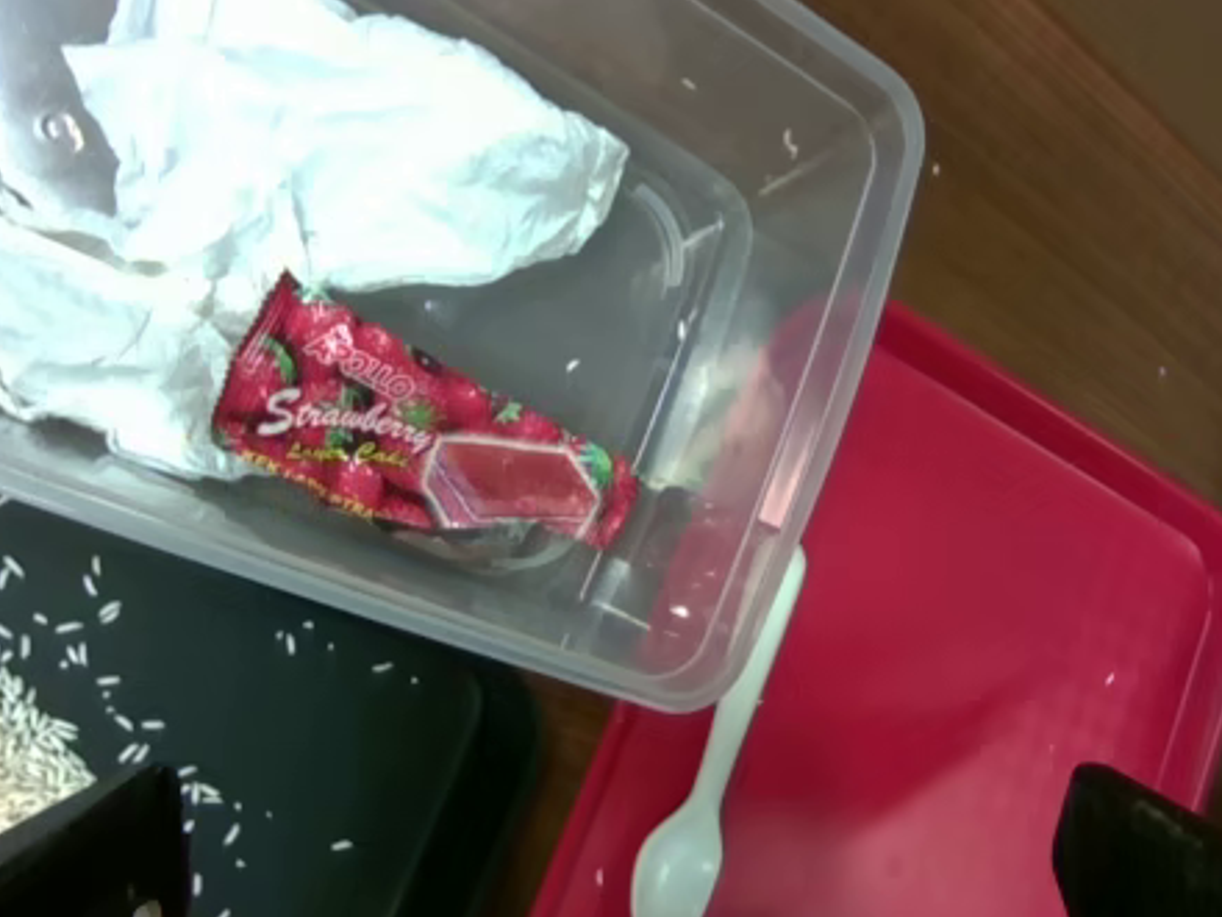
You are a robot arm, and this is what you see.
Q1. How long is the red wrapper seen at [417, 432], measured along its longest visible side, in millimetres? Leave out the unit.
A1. 132

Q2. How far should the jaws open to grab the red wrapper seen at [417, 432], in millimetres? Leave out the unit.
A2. 51

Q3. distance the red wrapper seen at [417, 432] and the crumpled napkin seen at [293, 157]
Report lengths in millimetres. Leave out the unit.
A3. 89

